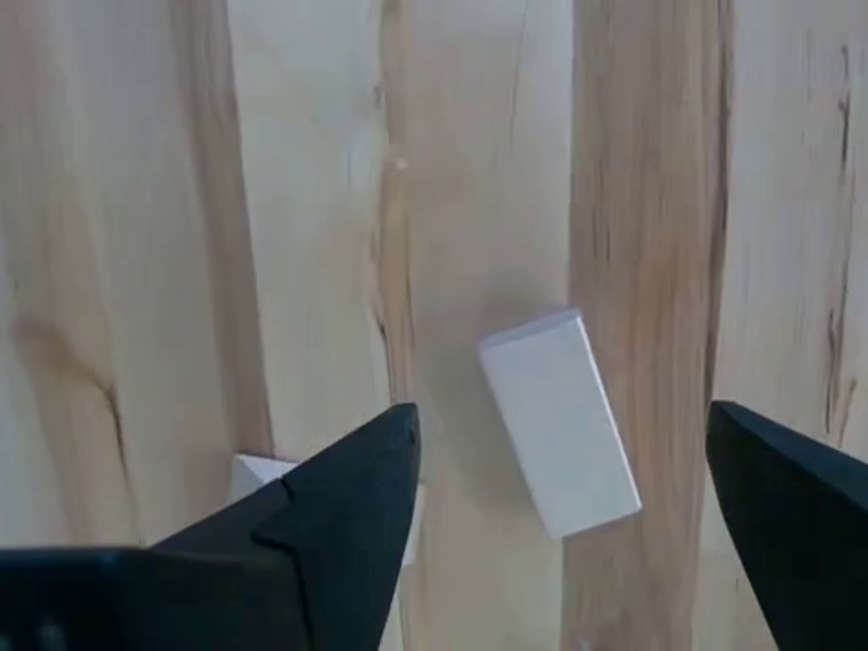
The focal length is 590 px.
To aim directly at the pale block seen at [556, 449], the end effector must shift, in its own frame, down.
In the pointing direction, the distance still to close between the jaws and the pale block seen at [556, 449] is 0.046 metres.
